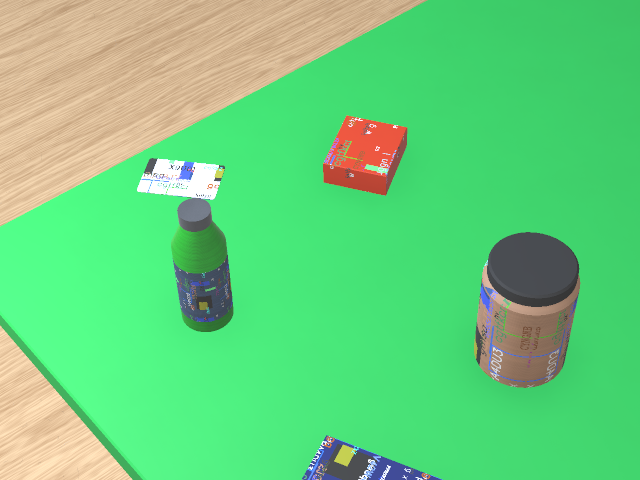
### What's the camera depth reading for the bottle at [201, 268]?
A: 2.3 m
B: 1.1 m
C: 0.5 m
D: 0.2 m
B

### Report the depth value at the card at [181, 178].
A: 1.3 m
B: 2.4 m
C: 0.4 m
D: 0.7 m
A

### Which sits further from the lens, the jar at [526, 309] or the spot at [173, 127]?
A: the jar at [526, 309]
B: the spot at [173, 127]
B

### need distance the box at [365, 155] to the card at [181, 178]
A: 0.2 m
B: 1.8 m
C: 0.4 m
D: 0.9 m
A

